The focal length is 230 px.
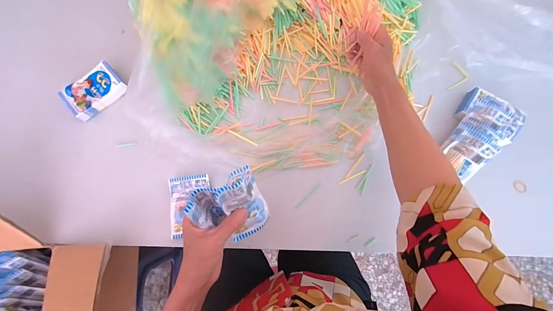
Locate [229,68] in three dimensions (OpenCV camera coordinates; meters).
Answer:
(-0.090, -0.166, 0.448)

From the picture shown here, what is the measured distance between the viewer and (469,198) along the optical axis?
28.1cm

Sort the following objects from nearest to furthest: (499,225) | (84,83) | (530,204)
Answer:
(84,83) < (530,204) < (499,225)

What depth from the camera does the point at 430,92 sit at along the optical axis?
0.483m

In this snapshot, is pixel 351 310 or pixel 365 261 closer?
pixel 351 310

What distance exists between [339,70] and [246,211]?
1.149ft

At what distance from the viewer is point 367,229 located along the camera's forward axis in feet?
1.338

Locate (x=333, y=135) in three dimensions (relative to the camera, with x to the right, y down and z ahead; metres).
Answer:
(0.109, -0.039, 0.446)

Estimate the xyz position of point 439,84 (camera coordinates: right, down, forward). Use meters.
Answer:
(0.339, -0.147, 0.487)

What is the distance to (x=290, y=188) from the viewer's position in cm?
43.3

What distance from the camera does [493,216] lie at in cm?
67.3

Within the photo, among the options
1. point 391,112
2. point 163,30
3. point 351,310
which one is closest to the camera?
point 351,310

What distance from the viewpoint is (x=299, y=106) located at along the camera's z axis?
46.6cm

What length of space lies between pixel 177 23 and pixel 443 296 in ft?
1.729

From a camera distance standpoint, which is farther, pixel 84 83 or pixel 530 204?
pixel 530 204

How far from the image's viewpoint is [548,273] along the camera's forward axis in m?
1.109

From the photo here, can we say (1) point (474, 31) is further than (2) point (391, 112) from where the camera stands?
Yes

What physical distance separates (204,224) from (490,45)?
0.652 metres

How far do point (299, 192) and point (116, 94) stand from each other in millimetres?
402

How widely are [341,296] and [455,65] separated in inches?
20.18

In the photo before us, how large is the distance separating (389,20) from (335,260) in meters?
0.545

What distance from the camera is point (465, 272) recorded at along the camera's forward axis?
0.209m

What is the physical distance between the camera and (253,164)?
1.414 ft
